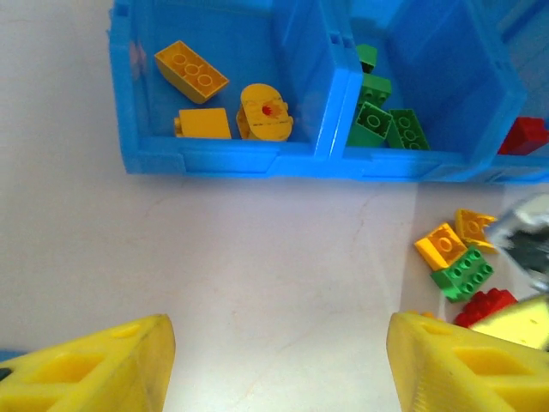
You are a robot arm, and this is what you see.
<question>A tool is carried from the yellow lego at (193,76) straight over to the green brick at (458,281). Does it head right or left in the picture?</question>
<answer>Right.</answer>
<question>If a tool sits on the right side of the green brick at (458,281) in the camera's view and pushes it sideways, will the green brick at (458,281) move away from the gripper?</question>
<answer>No.</answer>
